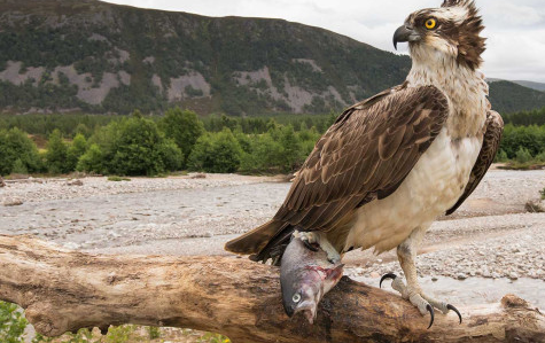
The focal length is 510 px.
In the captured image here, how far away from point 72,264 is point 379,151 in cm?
192

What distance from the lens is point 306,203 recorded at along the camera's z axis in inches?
109

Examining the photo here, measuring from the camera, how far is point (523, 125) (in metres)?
56.4

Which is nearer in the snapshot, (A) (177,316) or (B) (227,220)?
(A) (177,316)

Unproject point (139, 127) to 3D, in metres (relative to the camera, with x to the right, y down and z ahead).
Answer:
(-11.52, -3.82, 45.16)

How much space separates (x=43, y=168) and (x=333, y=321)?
164ft

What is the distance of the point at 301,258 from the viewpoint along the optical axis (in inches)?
105

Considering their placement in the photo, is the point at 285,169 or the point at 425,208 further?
the point at 285,169

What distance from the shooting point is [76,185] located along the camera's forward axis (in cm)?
3547

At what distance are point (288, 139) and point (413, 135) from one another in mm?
39161

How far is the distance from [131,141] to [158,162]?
9.54 feet

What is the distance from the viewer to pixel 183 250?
1700cm

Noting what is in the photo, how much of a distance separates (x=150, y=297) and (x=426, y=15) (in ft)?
7.07

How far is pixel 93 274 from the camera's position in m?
3.04

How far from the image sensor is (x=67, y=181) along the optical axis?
3761cm

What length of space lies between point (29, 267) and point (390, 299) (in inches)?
83.7

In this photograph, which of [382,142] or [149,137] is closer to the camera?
[382,142]

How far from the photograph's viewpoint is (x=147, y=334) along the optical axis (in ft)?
27.6

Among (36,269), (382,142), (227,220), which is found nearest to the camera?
(382,142)

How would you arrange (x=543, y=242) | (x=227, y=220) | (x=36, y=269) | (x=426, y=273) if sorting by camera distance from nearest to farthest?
(x=36, y=269), (x=426, y=273), (x=543, y=242), (x=227, y=220)

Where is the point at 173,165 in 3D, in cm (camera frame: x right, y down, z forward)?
(-878, -53, 4642)

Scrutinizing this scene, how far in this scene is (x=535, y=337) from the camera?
2.59 m

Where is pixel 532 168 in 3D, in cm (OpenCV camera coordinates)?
(2325, -30, 4386)
